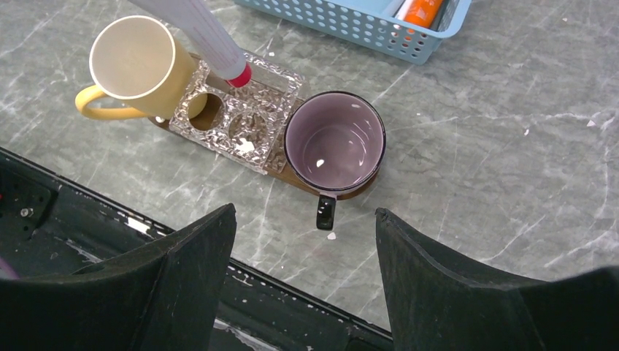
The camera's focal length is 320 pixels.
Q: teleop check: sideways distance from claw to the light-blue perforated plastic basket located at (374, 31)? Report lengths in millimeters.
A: 71 mm to the right.
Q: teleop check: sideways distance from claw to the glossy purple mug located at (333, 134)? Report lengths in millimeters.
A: 26 mm to the right.
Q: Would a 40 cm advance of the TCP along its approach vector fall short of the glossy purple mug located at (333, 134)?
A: No.
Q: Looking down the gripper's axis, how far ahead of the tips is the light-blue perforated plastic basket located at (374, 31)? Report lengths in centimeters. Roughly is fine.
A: Around 27 cm.
